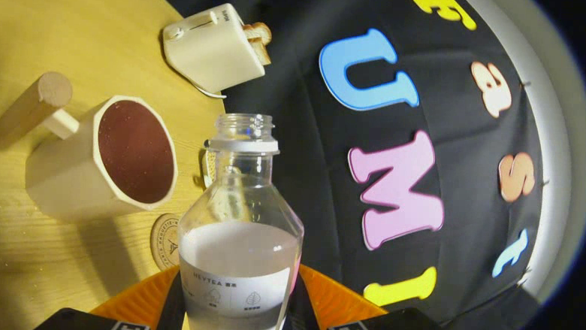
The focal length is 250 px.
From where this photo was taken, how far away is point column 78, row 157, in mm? 77 millimeters.
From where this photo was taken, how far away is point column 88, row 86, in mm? 181 millimeters.
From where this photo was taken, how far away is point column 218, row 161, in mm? 102 millimeters.
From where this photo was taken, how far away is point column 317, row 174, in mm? 719 millimeters.
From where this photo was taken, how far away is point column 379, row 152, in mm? 707 millimeters.
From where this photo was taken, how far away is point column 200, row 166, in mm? 385 millimeters.
